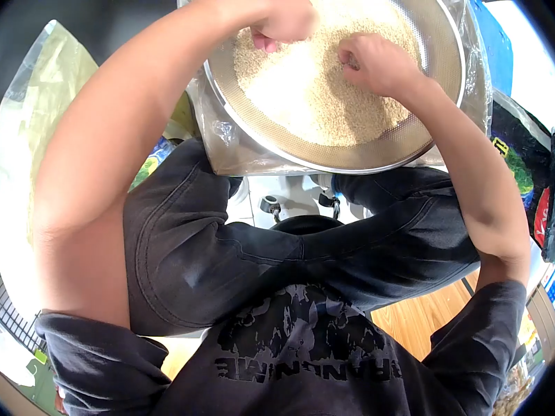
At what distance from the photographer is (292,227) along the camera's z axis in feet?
1.866

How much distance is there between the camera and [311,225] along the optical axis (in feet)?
1.906

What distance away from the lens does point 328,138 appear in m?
0.324

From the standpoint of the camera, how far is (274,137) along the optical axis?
29.1cm

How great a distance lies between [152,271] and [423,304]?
104.5 cm

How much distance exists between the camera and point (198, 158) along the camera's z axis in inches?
12.78

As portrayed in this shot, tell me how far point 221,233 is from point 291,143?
165 millimetres

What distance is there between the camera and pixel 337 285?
0.333 meters

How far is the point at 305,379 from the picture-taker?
0.152 meters

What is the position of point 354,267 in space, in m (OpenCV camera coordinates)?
(0.128, 0.096, 0.324)

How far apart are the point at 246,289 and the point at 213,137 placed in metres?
0.230

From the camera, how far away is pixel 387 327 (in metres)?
0.722

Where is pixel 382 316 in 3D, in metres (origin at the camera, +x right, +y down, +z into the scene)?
(0.480, 0.483, 0.778)

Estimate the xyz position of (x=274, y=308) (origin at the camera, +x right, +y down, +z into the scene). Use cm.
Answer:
(-0.2, 11.6, 22.6)

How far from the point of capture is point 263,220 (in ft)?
2.460

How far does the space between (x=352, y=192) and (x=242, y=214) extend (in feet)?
1.394

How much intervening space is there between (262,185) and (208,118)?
579mm

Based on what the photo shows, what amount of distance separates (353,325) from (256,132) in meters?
0.269
